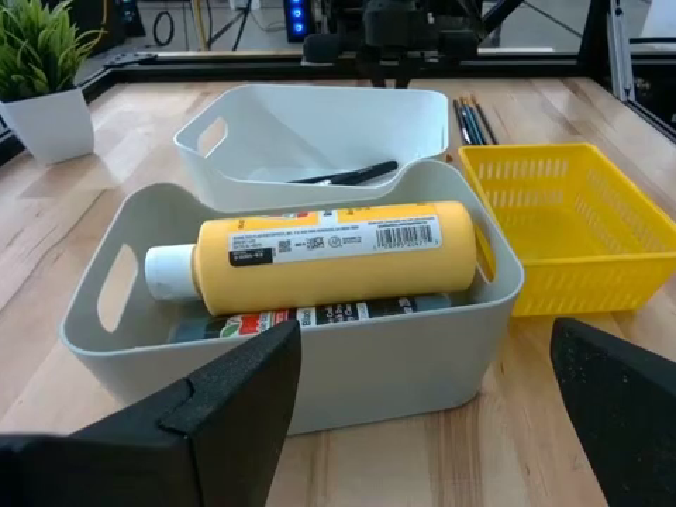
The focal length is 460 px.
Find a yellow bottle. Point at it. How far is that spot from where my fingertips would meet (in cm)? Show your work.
Where the fingertips would meet: pixel (429, 338), depth ≈ 11.0 cm
Yellow bottle: pixel (352, 254), depth ≈ 22.3 cm
Forward = object depth - fingertip depth = 22.3 - 11.0 = 11.3 cm
Right of the fingertips ≈ -2.7 cm
Down from the fingertips ≈ -2.1 cm
Distance = √(forward² + right² + down²) = √(11.3² + (-2.7)² + (-2.1)²) = 11.8 cm
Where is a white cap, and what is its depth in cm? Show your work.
Location: (168, 259)
Edges: (169, 247), (173, 299)
Span in the image = √((173 - 169)² + (299 - 247)²) = 52 px
True span ≈ 2.6 cm
Depth = focal length · true span / span in the image = 460 · 2.6 / 52 = 23.0 cm
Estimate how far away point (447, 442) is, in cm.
22.7
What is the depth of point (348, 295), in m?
0.23
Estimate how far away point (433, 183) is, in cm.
29.1
